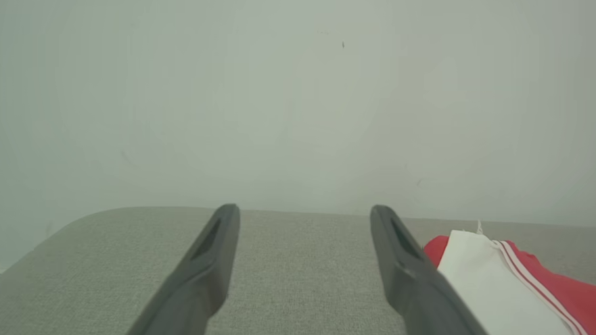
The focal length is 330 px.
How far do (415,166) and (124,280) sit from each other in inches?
21.37

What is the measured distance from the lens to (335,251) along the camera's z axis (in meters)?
0.376

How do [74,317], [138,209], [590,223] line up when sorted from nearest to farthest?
[74,317] → [138,209] → [590,223]

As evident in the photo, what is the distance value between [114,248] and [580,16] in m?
0.830

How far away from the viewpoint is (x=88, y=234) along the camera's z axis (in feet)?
1.364

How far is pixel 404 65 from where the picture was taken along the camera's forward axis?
601 mm

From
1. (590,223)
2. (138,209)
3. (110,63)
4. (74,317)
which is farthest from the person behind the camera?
(590,223)

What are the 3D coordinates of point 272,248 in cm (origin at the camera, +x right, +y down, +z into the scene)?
(-3.0, 9.5, 37.7)

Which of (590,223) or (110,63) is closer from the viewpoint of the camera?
(110,63)

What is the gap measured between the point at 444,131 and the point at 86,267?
61.9 cm

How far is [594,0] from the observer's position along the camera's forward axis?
0.576 metres

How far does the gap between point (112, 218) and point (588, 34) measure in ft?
2.832

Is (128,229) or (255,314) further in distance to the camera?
(128,229)

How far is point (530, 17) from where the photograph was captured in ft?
1.912

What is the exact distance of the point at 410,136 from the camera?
0.635 m

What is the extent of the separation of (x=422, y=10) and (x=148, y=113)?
1.702ft

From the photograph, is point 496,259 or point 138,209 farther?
point 138,209

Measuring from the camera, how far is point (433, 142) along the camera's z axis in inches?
25.16

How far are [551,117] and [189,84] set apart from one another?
683 millimetres

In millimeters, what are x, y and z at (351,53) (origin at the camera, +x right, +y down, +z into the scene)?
(92, -200, 594)

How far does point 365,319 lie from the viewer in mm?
273

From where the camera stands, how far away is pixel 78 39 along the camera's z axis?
57.9cm

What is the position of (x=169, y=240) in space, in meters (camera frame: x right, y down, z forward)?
(-0.162, 0.091, 0.396)
